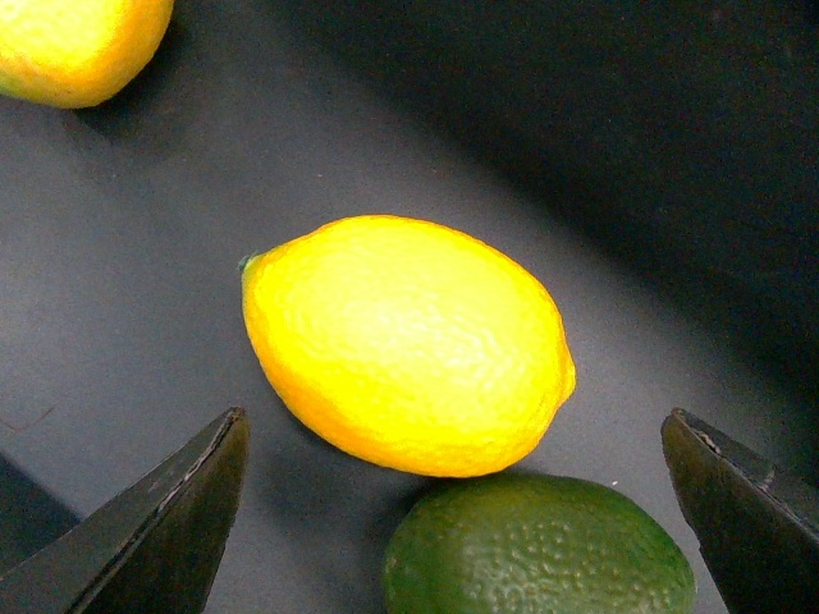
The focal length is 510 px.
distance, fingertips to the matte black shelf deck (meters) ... 0.133
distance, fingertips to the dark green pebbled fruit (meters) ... 0.046
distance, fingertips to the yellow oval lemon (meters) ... 0.024
